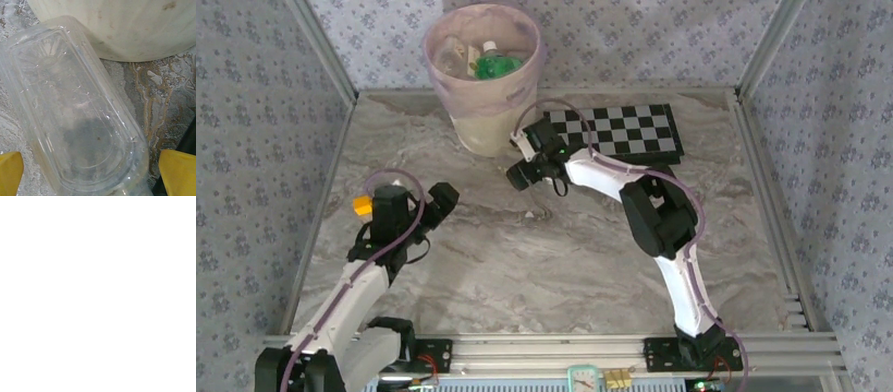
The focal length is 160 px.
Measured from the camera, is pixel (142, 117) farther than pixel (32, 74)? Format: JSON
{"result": true}
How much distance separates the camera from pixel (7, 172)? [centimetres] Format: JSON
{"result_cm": 7.6}
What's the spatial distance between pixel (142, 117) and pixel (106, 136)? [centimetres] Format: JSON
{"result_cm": 6.6}
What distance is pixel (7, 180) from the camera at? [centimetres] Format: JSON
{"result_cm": 7.6}
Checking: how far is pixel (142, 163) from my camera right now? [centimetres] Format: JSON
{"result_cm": 8.0}
